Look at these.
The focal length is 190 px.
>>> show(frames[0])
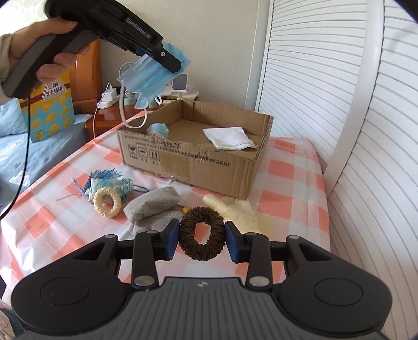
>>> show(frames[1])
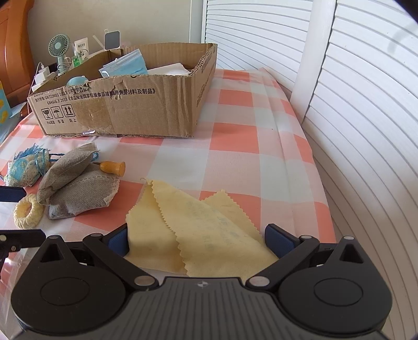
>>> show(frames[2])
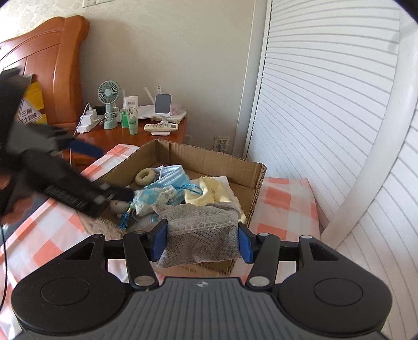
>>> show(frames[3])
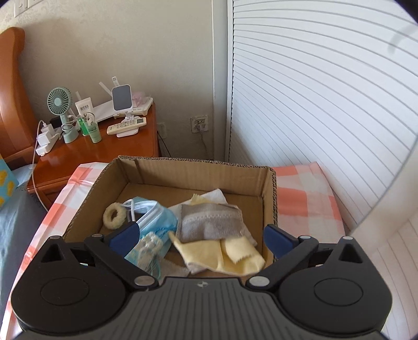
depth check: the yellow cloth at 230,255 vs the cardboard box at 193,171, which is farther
the cardboard box

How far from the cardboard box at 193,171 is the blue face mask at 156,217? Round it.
around 10cm

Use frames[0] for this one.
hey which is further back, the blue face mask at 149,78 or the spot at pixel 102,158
the spot at pixel 102,158

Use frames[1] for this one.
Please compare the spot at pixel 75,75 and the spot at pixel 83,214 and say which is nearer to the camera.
the spot at pixel 83,214

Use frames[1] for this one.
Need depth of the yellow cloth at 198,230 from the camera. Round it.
around 12cm

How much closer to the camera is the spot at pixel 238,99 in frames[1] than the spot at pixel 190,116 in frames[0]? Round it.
23cm

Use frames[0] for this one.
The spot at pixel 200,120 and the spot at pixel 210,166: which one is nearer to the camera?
the spot at pixel 210,166

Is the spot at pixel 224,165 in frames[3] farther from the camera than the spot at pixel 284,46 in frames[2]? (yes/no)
no

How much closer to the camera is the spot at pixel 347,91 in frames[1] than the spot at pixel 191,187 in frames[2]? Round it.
15cm

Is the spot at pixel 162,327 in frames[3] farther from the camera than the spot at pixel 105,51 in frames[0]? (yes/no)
no

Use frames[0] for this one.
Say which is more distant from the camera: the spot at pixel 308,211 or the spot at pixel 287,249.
the spot at pixel 308,211

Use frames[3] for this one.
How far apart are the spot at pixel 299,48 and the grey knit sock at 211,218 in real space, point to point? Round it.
around 39cm

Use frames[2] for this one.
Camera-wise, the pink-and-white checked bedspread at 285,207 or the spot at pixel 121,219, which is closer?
the spot at pixel 121,219

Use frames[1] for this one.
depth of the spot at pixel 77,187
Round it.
around 15cm

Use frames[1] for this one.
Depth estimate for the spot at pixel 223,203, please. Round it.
around 15cm

